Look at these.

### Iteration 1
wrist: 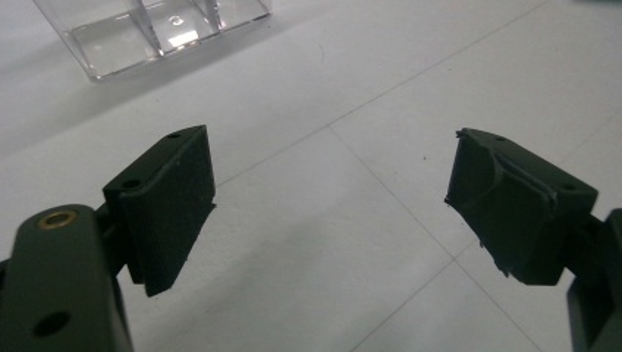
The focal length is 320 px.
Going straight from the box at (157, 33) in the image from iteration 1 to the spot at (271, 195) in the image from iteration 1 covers 5.7 inches.

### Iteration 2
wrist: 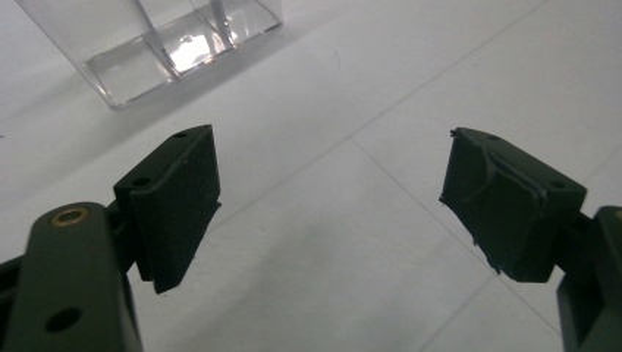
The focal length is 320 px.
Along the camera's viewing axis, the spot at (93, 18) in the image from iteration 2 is 7.4 inches out.
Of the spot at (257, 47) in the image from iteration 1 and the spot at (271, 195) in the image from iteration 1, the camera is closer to the spot at (271, 195) in the image from iteration 1.
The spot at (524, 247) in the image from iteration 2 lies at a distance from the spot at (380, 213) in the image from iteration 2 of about 3.0 inches.
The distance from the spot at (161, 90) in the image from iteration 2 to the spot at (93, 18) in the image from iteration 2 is 2.2 inches.
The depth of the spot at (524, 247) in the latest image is 3.0 inches.
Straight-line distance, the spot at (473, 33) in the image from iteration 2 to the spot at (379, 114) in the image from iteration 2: 3.6 inches.
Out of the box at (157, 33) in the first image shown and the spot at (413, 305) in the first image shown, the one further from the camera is the box at (157, 33) in the first image shown.
